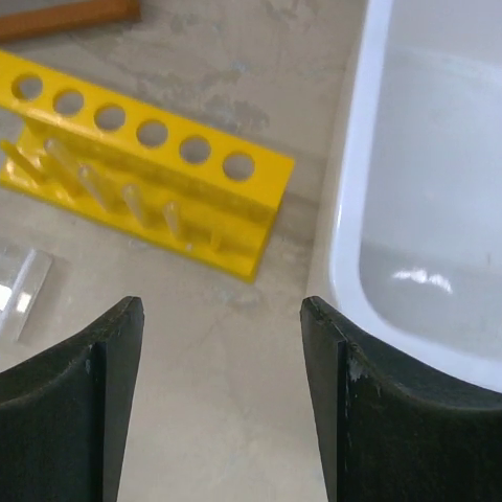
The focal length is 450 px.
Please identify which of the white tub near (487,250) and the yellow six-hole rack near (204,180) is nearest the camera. the yellow six-hole rack
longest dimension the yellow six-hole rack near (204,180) 22.2 centimeters
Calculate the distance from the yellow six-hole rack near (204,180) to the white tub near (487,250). 26.2 centimeters
